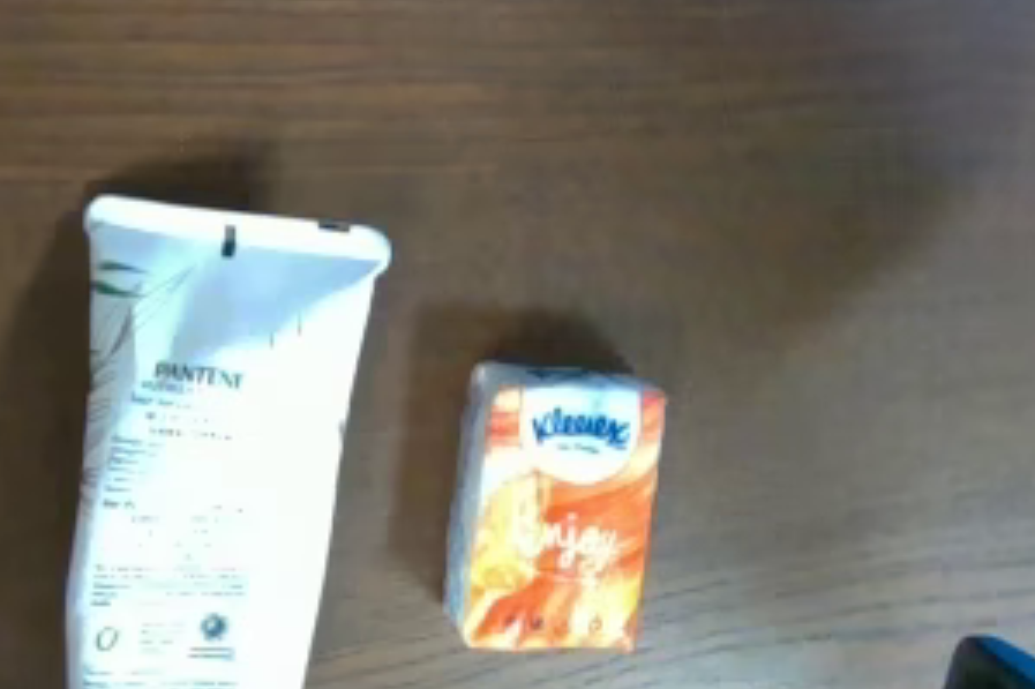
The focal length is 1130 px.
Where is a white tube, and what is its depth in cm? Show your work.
Pixel: (230, 306)
Opposite edges: (72, 562), (321, 576)
Apparent size = sqrt((321 - 72)**2 + (576 - 562)**2) = 249 px
True size ~ 6.1 cm
Depth = focal length * true size / apparent size = 1130 * 6.1 / 249 = 27.7 cm
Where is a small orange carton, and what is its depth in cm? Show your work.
Pixel: (562, 424)
Opposite edges: (535, 647), (572, 373)
Apparent size = sqrt((572 - 535)**2 + (647 - 373)**2) = 276 px
True size ~ 7.6 cm
Depth = focal length * true size / apparent size = 1130 * 7.6 / 276 = 31.1 cm
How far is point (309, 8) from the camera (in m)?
0.289
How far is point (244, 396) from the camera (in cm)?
26.7
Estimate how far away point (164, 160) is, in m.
0.286
